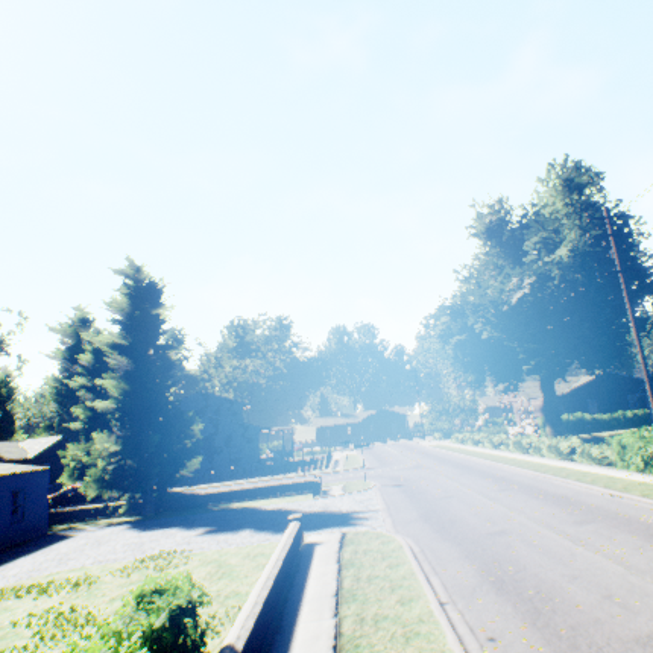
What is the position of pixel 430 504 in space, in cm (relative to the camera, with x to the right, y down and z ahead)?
(469, 791, 2153)

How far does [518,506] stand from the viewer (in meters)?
18.8

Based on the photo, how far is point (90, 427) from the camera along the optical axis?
1860 inches

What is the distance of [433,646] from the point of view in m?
8.20

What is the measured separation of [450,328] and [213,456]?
27855 millimetres

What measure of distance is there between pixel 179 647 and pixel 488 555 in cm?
934

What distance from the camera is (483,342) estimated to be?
4302 centimetres

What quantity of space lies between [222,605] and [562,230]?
3512cm

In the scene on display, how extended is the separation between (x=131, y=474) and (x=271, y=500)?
8.29 meters

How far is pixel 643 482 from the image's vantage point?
19.9m

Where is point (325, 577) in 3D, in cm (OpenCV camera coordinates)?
(3, 650, 1281)

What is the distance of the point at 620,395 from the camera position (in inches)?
2232

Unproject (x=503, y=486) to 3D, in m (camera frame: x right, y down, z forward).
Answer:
(8.92, 8.01, 23.99)

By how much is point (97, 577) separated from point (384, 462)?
33.7 meters

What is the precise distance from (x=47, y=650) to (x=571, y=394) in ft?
191

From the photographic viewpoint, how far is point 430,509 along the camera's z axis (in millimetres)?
20493

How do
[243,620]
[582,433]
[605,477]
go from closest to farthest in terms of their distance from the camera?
[243,620], [605,477], [582,433]

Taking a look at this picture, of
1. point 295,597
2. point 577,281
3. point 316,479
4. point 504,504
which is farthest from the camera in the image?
point 577,281

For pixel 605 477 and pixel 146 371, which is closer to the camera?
pixel 605 477

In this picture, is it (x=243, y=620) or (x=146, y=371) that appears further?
(x=146, y=371)

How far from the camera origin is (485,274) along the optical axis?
4511cm

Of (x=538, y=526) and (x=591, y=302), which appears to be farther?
(x=591, y=302)

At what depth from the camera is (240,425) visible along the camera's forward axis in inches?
2113
